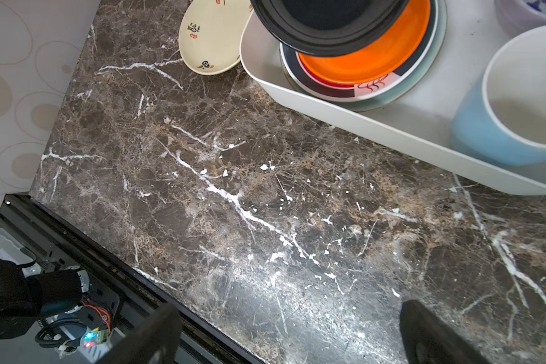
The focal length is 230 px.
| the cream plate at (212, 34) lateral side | left |
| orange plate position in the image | (371, 59) |
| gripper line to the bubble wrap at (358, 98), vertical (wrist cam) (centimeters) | not in the image |
